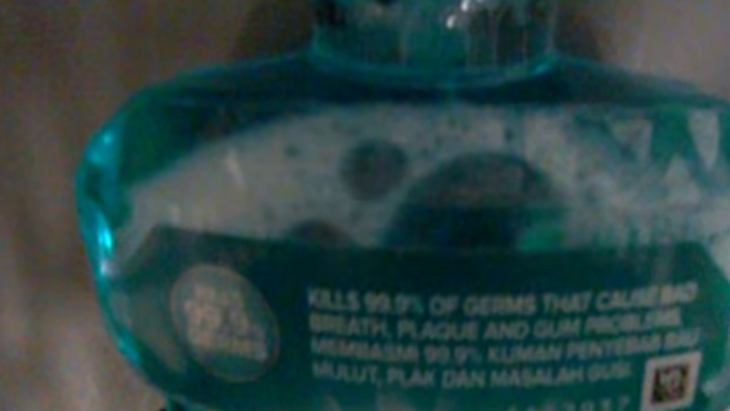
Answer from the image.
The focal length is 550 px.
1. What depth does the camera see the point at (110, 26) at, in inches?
3.4 in
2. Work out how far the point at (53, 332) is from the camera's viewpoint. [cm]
11.0 cm
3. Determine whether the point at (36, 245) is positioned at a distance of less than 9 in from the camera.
Yes
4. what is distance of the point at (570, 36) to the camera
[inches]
2.9 in
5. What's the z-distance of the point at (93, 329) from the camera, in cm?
10.8 cm
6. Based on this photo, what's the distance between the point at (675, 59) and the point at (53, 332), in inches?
4.6 in
